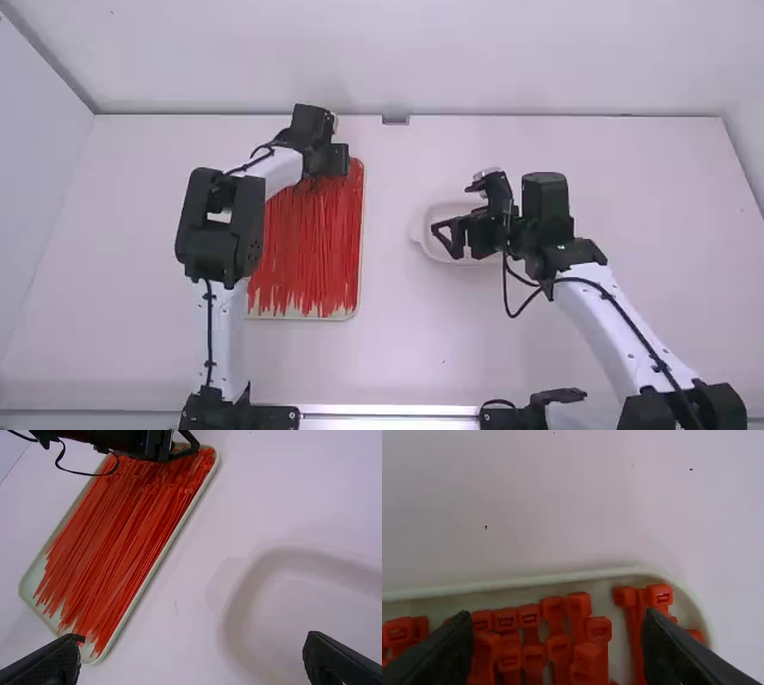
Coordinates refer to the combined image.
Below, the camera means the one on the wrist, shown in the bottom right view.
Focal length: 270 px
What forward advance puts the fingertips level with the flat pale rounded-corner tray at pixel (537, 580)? The flat pale rounded-corner tray at pixel (537, 580): 0.6 in.
